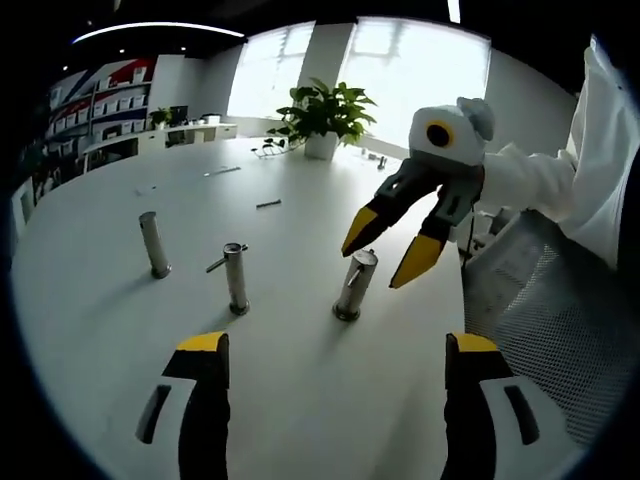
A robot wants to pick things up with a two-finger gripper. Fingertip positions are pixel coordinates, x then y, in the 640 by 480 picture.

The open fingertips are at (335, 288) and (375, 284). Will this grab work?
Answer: Yes

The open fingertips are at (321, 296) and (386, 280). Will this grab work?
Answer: Yes

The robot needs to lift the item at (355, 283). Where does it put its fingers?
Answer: [[330, 286], [377, 284]]

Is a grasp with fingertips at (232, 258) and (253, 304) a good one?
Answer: Yes

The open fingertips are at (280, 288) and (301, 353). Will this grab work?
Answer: No

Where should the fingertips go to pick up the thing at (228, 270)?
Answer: [[211, 312], [254, 263]]

